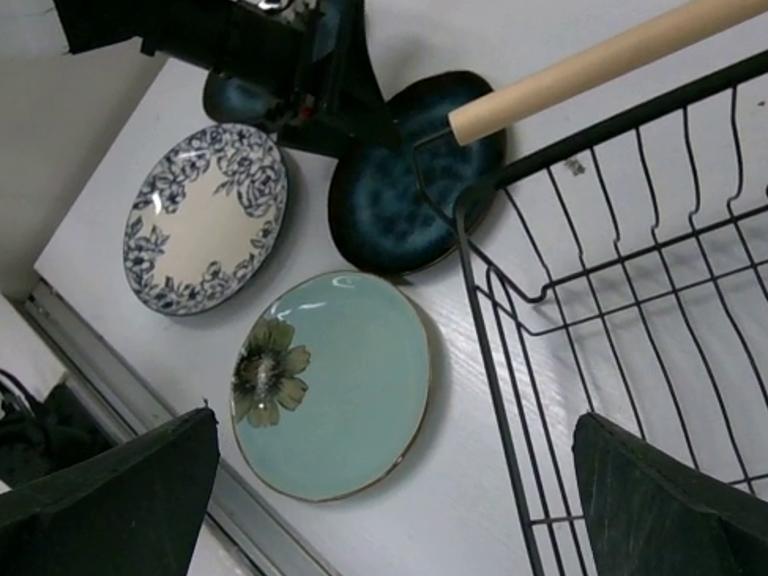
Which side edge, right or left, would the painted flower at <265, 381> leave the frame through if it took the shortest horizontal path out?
left
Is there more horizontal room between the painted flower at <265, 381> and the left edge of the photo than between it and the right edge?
no
